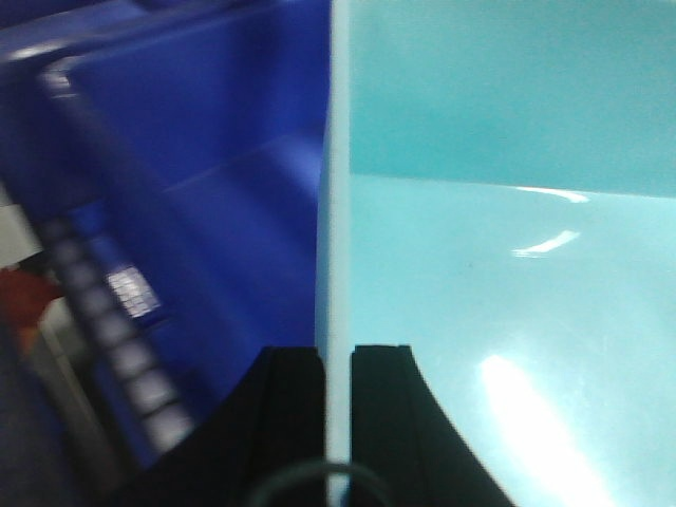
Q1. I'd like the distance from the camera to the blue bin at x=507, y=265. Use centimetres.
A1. Approx. 23.3 cm

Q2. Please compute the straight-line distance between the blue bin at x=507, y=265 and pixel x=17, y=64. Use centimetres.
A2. Approx. 39.7 cm

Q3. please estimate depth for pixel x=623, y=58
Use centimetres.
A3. Approx. 23.3 cm

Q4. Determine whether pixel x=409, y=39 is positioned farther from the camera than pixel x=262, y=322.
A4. No

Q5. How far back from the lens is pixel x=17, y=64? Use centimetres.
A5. Approx. 41.2 cm

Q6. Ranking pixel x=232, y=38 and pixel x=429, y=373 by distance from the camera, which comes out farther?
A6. Pixel x=232, y=38

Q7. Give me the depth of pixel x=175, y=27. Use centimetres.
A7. Approx. 45.4 cm

